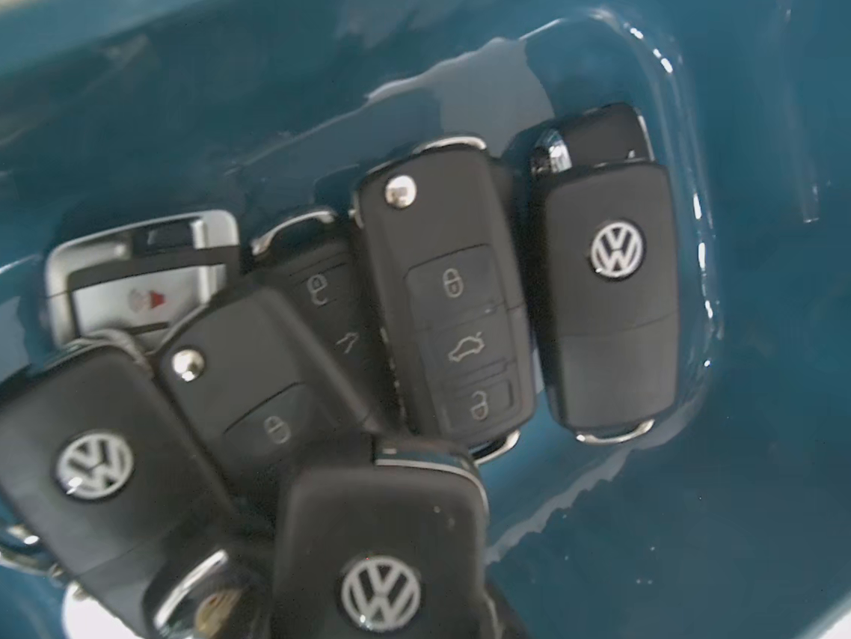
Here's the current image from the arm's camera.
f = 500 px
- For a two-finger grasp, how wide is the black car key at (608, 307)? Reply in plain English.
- 3.2 centimeters
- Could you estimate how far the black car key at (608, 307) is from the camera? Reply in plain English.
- Maybe 11.2 centimeters.
